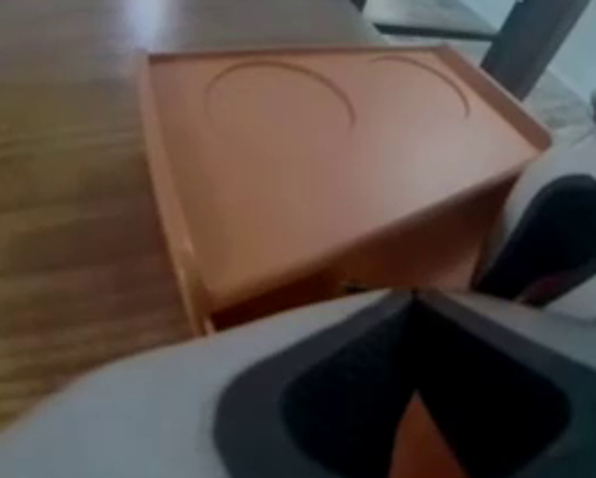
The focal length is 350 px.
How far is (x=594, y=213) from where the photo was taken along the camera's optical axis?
0.140 metres

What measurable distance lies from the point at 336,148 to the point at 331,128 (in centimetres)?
1.6

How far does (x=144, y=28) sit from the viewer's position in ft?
1.026

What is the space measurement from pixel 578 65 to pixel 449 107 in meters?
3.423

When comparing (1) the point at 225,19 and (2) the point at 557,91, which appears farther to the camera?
(2) the point at 557,91

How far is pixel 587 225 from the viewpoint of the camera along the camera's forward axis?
0.486 ft

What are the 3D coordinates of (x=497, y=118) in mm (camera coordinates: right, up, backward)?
(162, 92, -241)

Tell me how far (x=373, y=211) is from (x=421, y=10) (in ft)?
11.874

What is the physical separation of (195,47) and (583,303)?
36.8cm

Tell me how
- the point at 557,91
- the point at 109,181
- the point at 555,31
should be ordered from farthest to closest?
the point at 557,91, the point at 555,31, the point at 109,181

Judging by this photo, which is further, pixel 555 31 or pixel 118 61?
pixel 555 31

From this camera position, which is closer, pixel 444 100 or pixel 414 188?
pixel 414 188

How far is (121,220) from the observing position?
0.218 m

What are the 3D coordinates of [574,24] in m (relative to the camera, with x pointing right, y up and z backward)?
(1.060, 0.788, -0.883)

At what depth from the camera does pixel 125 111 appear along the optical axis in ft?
0.849

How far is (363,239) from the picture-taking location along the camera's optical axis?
160 mm

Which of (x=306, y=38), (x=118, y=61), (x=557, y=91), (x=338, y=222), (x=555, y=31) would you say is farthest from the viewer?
(x=557, y=91)

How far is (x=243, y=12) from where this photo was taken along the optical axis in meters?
0.368

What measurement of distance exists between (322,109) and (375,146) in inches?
1.58

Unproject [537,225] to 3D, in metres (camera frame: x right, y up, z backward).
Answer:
(0.124, 0.000, -0.158)

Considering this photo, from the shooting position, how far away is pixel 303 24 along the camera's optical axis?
0.386 metres

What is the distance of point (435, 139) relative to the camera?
0.206 metres

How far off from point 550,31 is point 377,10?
205.4 cm
